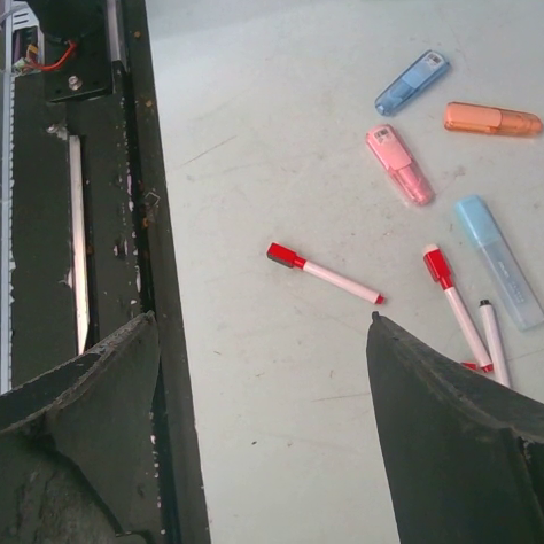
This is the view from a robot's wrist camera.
Which direction, right or left, must x grow across the image so that the red-capped marker near (436, 263) gets a smaller x than the pink marker near (281, 254)? left
Looking at this photo's reflection in a mirror, which side of the picture is the red-capped marker near (436, 263) on, left or right? left
